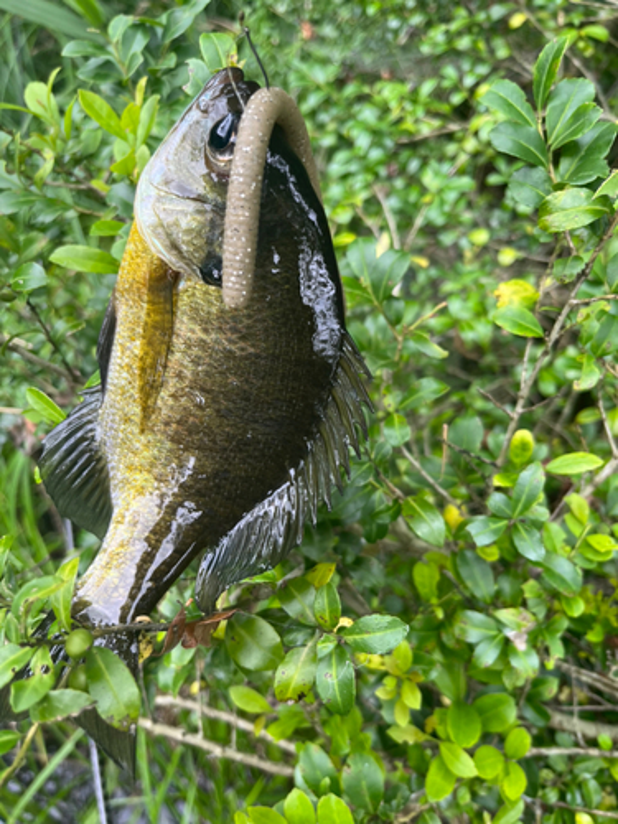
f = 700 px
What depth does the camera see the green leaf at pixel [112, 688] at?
16.4 cm
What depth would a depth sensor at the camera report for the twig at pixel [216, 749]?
29.9 cm
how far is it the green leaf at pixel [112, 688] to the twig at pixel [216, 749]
15.6 cm
